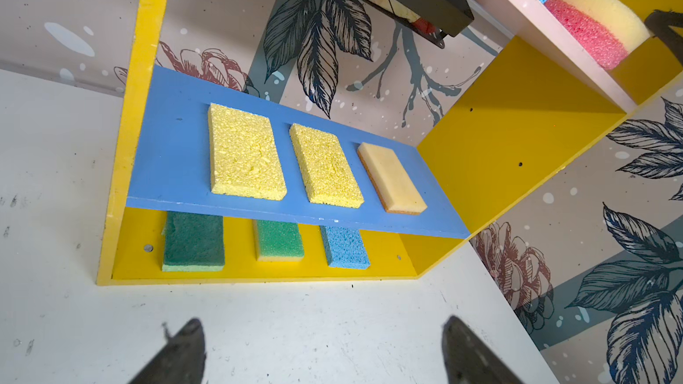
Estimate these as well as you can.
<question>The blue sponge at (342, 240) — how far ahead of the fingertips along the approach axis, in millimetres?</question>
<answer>330</answer>
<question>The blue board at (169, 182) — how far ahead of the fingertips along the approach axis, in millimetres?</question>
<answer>172</answer>
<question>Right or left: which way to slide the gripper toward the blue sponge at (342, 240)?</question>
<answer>right</answer>
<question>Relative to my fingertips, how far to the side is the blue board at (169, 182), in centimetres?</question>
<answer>left 13.9</answer>
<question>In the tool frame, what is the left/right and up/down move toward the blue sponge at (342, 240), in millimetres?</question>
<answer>right 36 / down 253</answer>
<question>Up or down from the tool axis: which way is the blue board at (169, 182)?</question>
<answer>down</answer>
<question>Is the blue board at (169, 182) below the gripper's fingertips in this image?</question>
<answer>no</answer>
